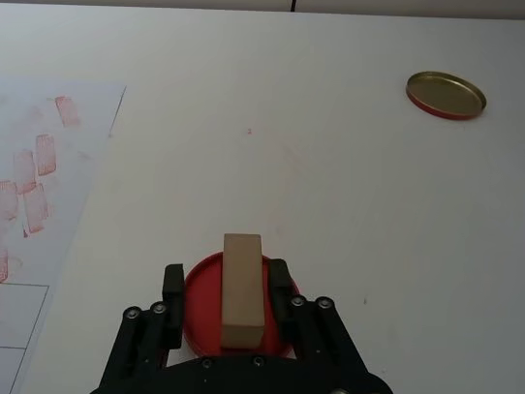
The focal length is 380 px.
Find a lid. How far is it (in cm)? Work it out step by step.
Pixel: (444, 95)
Edge pixels: (407, 83), (483, 108)
Span in the image = sqrt((483 - 407)^2 + (108 - 83)^2) = 80 px
Actual span ≈ 6.5 cm
Distance from the camera = focal length * actual span / span in the image = 380 * 6.5 / 80 = 30.9 cm
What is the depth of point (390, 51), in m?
0.374
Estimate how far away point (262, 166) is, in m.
0.280
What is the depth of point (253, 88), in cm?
33.2
